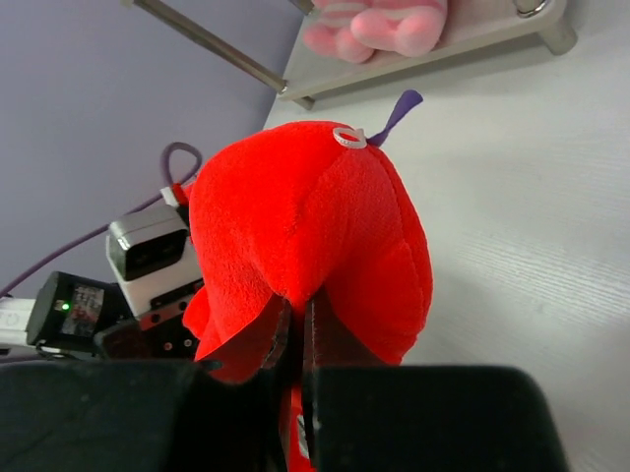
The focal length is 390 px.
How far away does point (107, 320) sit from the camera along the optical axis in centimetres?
29.4

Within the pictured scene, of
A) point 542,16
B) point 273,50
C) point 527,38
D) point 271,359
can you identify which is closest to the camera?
point 271,359

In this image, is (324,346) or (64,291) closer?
(324,346)

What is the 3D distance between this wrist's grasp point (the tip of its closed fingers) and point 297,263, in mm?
32

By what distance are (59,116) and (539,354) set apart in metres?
0.849

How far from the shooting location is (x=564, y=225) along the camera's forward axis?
0.323 m

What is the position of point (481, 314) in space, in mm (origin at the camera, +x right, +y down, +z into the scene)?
(152, 69, 357)

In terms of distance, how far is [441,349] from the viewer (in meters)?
0.378

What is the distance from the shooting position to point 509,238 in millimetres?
357

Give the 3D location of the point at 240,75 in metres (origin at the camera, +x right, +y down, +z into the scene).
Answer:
(-0.171, -0.368, 0.869)

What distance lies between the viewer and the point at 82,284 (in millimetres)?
294

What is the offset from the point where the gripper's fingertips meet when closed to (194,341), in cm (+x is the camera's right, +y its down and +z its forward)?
(-8.1, 5.3, 12.4)

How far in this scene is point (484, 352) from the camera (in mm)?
344

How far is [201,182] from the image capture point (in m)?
0.142

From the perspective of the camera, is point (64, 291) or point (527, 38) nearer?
point (64, 291)

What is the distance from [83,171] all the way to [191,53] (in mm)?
328

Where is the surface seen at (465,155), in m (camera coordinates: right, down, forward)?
(0.163, -0.091, 0.426)

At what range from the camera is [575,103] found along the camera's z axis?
0.346 metres

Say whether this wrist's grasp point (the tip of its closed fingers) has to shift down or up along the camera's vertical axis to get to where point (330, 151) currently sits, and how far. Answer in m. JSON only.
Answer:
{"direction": "up", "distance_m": 0.050}

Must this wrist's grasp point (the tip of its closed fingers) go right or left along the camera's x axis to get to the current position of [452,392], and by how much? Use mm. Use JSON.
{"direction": "right", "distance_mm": 16}

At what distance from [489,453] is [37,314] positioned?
337 mm

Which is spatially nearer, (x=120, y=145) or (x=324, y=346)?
(x=324, y=346)

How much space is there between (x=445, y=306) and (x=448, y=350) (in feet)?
0.142

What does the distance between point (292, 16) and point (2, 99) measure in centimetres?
60.5

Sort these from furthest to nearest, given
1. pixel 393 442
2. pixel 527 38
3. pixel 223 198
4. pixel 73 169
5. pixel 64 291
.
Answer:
pixel 73 169, pixel 527 38, pixel 64 291, pixel 223 198, pixel 393 442

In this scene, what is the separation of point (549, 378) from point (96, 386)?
13.60 inches

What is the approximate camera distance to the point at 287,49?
2.972 ft
